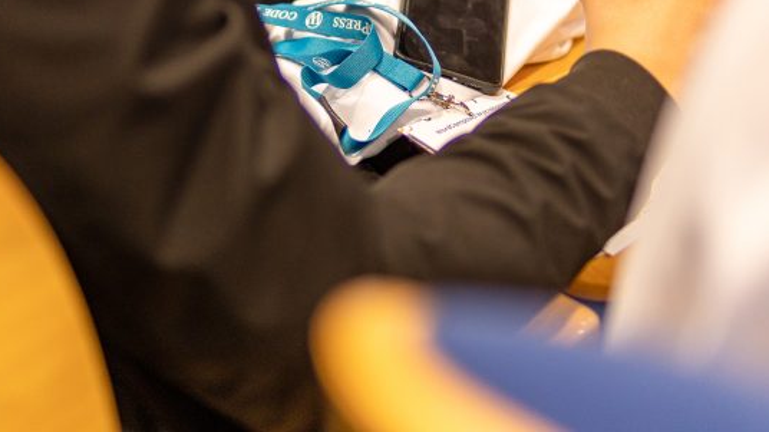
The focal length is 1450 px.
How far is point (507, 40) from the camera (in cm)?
109.3
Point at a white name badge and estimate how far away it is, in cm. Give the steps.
Position in the image: (454, 121)
Edges: (409, 139), (514, 95)
Apparent span = √((514 − 409)² + (139 − 95)²) = 114 px
Physical span ≈ 7.9 cm
Depth = focal length × physical span / apparent span = 1450 × 7.9 / 114 = 100.5 cm
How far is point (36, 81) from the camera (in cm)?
76.9
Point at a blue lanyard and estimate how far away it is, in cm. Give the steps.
Position in the image: (347, 58)
Edges: (261, 5), (413, 102)
Apparent span = √((413 − 261)² + (102 − 5)²) = 180 px
Physical span ≈ 13.3 cm
Depth = focal length × physical span / apparent span = 1450 × 13.3 / 180 = 107.1 cm
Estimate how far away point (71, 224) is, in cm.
80.7
